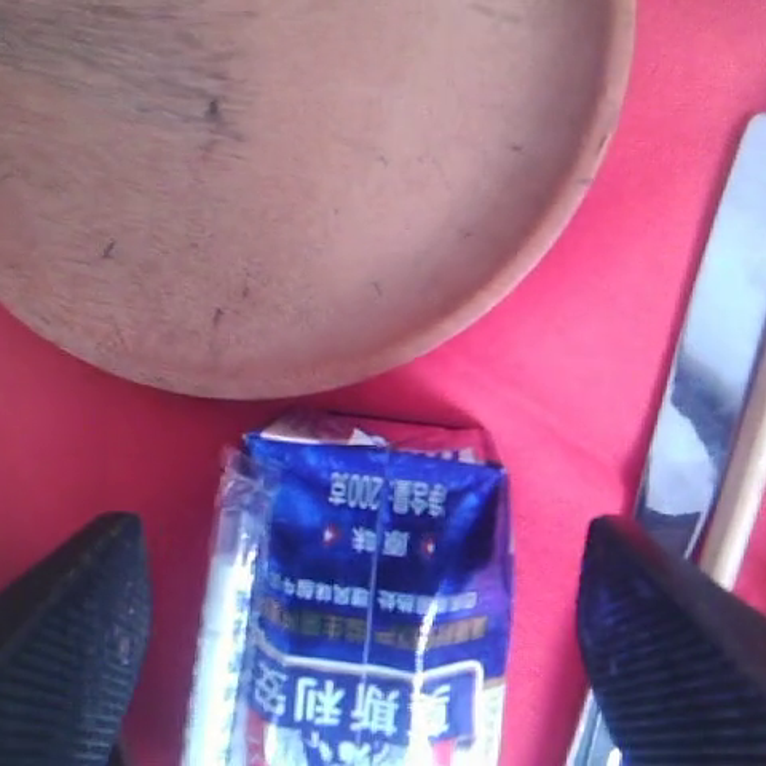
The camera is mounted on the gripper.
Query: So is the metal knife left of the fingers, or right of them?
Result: Right.
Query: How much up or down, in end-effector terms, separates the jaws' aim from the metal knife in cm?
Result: Up: 3.2 cm.
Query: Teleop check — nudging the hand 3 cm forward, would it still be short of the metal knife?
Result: Yes.
